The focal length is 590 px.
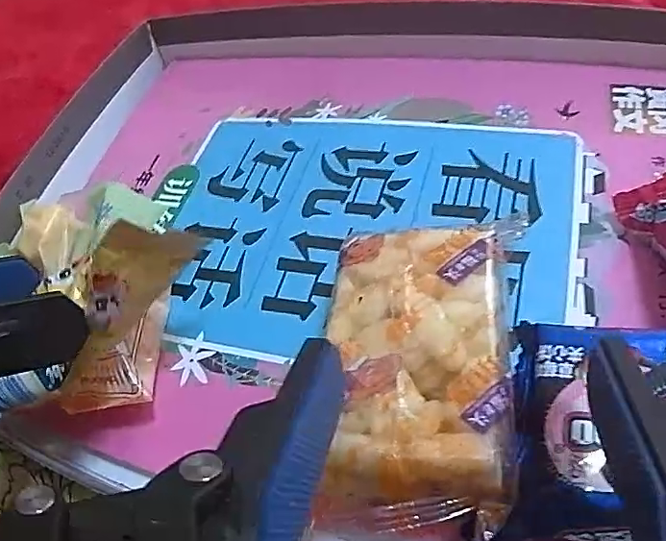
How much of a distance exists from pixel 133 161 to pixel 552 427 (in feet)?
0.743

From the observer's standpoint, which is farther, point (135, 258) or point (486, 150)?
point (486, 150)

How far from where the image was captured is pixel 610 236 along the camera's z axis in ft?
0.610

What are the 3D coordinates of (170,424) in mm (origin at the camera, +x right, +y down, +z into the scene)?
(-56, 51, 189)

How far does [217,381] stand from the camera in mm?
194

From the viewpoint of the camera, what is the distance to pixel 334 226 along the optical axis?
0.219m

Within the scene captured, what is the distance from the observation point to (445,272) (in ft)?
0.520

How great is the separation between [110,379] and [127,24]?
0.263 meters

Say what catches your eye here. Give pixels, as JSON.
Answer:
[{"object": "clear-wrapped puffed rice bar", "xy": [418, 362]}]

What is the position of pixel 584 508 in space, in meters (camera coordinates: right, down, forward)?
(0.055, 0.057, 0.120)

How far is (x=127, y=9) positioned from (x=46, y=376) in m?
0.291

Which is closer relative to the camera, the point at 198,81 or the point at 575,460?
the point at 575,460

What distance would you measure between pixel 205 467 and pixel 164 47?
0.945 feet

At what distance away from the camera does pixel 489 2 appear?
236 mm

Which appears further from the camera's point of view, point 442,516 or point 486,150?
point 486,150

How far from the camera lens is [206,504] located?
7.9cm

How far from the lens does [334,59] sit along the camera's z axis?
0.928 feet

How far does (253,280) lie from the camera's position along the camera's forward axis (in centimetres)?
21.4
